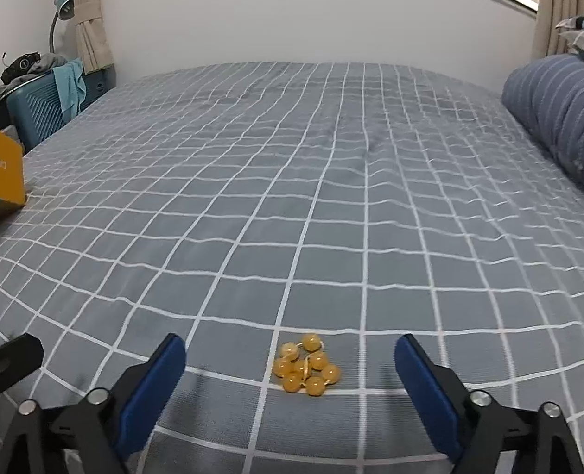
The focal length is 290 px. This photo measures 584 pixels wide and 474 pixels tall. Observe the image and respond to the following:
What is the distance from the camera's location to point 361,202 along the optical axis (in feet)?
0.88

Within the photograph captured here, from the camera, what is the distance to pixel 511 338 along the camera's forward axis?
0.450ft

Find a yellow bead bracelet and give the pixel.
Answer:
(305, 371)

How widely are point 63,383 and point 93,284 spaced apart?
0.09m

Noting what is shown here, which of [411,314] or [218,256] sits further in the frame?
[218,256]

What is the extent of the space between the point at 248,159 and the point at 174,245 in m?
0.18

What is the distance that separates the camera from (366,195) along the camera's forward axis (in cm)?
28.2

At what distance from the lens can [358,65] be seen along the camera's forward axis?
76.8 centimetres

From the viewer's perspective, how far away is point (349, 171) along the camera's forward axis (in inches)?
12.86

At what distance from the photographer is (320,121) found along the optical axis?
0.49 meters

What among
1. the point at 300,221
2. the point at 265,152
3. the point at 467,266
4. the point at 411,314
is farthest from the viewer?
the point at 265,152

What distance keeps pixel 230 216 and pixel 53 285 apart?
17.8 centimetres

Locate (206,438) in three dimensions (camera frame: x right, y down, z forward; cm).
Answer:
(-4.0, 9.2, 10.4)

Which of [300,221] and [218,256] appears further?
[300,221]

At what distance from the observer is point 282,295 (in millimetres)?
178

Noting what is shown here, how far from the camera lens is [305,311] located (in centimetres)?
16.7

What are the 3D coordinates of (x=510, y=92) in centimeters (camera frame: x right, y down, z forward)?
(61.7, -43.2, 55.8)

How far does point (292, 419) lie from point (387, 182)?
26.7 centimetres
